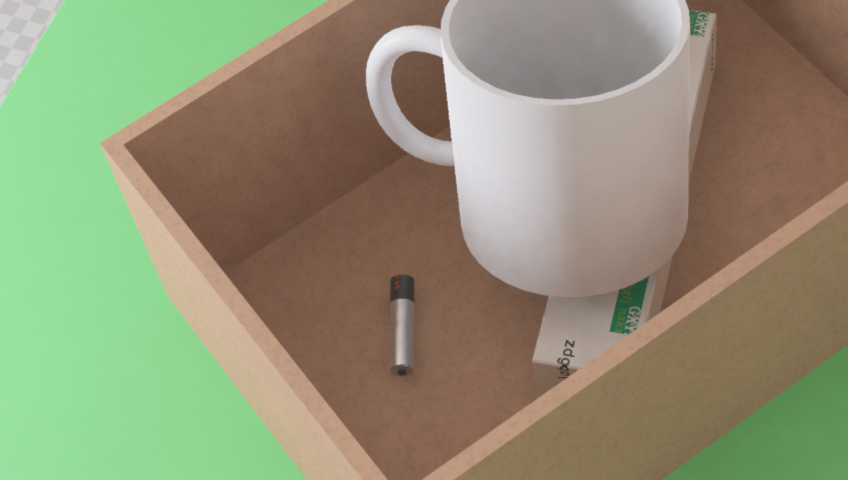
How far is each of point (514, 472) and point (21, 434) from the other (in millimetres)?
245

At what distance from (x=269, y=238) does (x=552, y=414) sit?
0.223 meters

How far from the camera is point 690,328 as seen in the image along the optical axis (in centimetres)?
69.0

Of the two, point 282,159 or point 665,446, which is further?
point 282,159

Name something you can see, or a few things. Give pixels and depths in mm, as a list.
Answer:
- mug (560, 159): 705 mm

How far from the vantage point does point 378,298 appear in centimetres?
83.4

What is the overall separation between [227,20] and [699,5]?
22.3 cm

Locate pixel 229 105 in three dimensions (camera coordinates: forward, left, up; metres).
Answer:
(0.770, 0.077, 0.053)

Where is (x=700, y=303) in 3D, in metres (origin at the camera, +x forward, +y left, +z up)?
(0.682, -0.097, -0.022)

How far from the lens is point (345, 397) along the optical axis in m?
0.811

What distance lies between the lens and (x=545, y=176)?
28.04 inches

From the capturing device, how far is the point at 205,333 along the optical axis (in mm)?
808

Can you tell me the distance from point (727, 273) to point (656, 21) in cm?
11.5

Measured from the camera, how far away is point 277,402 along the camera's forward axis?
2.415ft

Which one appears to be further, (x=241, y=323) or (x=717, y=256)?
(x=717, y=256)

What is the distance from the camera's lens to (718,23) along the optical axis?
891 millimetres

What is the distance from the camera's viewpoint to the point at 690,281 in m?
0.821

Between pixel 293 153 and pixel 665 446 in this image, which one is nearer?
pixel 665 446
